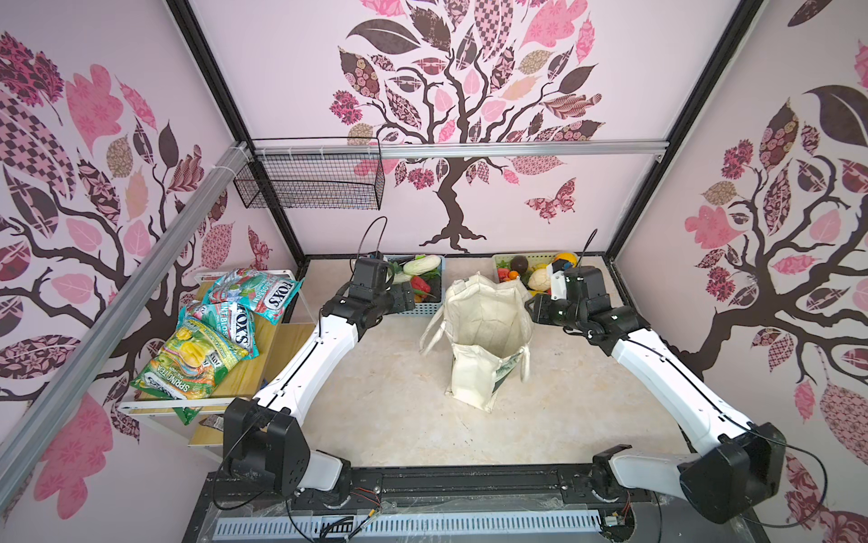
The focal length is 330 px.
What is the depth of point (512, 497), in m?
0.75
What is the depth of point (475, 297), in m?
0.93
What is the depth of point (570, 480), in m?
0.76
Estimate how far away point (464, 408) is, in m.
0.88
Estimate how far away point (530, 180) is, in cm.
105.1
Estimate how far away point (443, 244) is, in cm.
123.1
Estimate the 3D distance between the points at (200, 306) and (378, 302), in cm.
32.2
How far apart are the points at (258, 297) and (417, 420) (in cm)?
50.2
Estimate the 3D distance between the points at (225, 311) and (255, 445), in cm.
27.2
